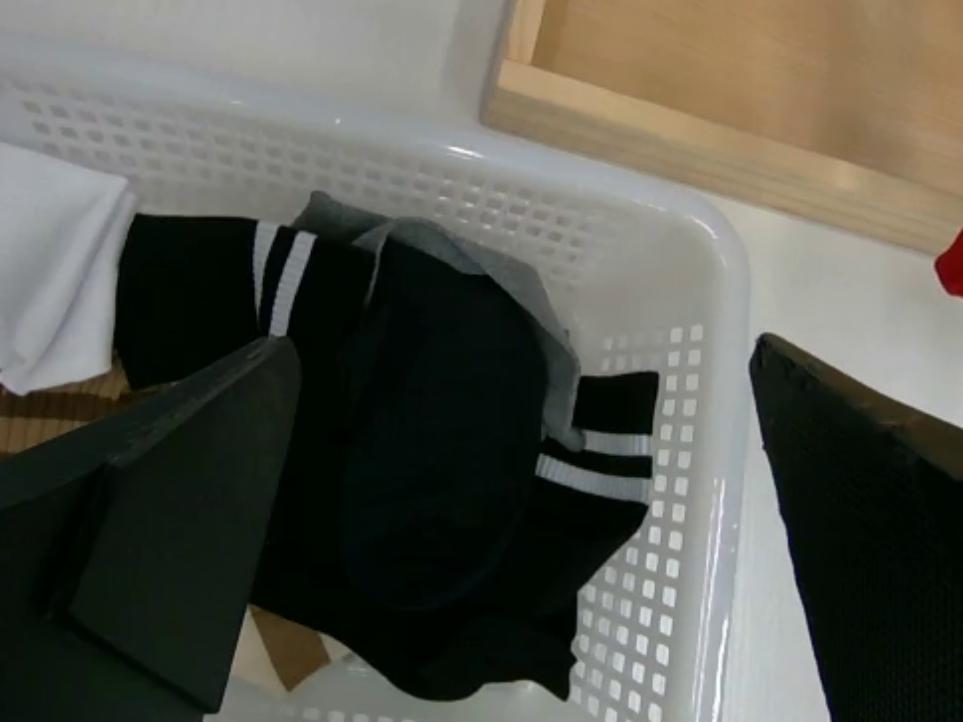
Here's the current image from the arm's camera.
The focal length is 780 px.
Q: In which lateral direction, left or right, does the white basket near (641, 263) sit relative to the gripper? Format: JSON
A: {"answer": "right"}
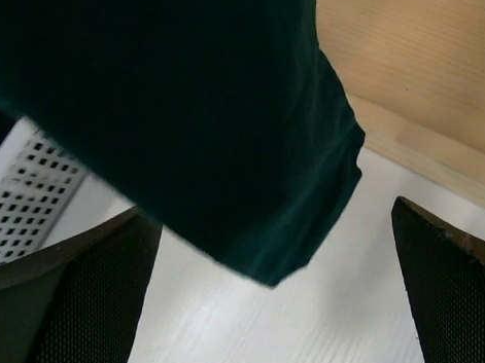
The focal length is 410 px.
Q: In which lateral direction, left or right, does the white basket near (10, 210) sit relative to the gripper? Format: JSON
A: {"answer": "left"}
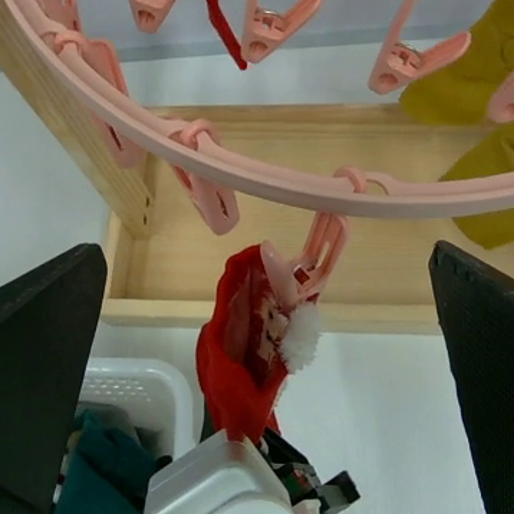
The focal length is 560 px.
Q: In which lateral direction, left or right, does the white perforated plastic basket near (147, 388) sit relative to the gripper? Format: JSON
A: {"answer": "left"}
